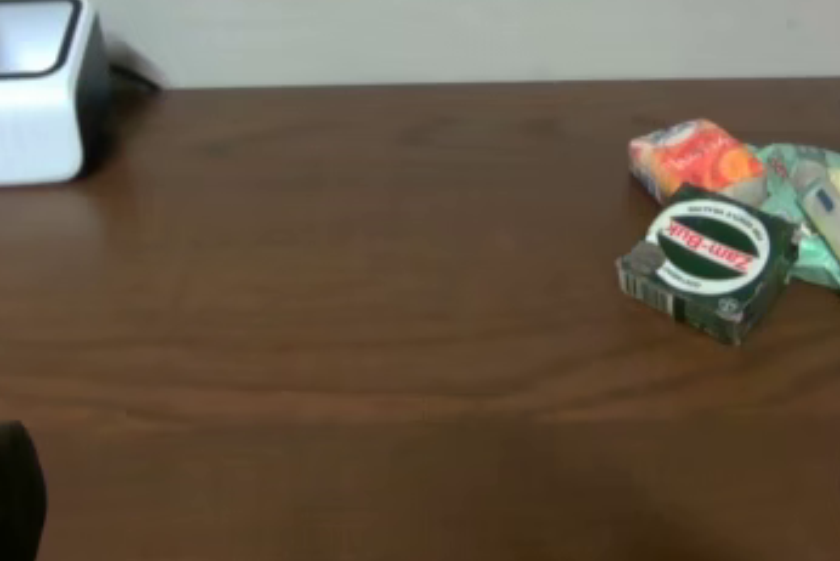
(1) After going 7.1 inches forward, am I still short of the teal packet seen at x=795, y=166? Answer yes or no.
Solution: Yes
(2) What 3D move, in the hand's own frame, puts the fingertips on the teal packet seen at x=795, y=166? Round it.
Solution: 8 inches right, 4 inches down, 13 inches forward
